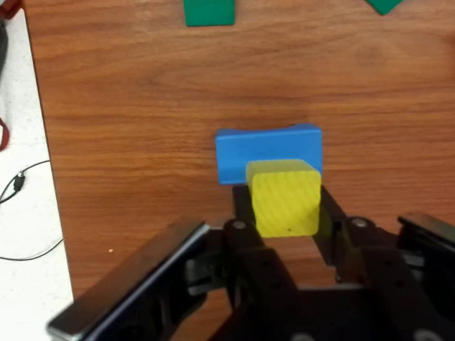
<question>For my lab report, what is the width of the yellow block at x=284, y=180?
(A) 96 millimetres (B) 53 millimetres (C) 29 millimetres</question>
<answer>(C)</answer>
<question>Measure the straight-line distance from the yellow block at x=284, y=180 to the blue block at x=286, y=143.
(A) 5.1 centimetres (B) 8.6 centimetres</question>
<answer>(A)</answer>
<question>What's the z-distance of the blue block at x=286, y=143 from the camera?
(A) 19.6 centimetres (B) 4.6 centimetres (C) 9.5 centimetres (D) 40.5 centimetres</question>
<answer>(A)</answer>
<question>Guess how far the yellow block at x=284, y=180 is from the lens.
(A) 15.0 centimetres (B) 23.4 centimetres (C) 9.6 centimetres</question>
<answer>(A)</answer>
